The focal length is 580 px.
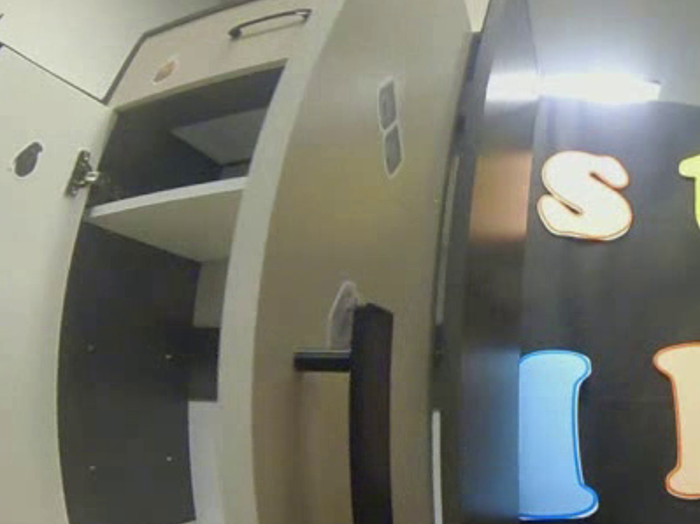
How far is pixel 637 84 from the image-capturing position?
1259 mm

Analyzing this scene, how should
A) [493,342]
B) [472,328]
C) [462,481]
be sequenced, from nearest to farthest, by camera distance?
[462,481]
[472,328]
[493,342]

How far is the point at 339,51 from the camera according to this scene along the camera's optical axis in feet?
0.882

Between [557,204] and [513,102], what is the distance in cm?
44.7

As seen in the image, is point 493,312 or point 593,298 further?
point 593,298

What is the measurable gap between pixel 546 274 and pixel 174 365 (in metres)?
0.677

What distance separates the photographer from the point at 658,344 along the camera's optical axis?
2.760ft

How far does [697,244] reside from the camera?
910mm

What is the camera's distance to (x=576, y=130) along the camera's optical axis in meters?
1.090

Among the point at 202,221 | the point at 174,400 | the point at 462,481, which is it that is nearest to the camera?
the point at 462,481

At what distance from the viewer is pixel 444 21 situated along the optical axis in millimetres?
425

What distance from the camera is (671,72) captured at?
1236 mm

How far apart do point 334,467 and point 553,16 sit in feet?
5.201

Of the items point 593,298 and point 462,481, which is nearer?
point 462,481

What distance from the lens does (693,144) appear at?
3.343 feet

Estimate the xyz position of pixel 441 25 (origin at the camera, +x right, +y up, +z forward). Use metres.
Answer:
(0.049, 0.218, 0.421)

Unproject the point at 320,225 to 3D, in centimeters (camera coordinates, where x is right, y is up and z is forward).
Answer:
(-1.5, 1.9, 26.3)

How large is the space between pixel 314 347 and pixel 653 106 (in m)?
1.158

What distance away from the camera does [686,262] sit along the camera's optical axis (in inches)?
35.38

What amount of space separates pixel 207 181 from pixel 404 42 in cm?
65.4

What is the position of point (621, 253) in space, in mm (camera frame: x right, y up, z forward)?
(493, 28, 935)

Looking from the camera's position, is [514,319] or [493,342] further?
[514,319]

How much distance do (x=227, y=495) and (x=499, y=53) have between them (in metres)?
0.487
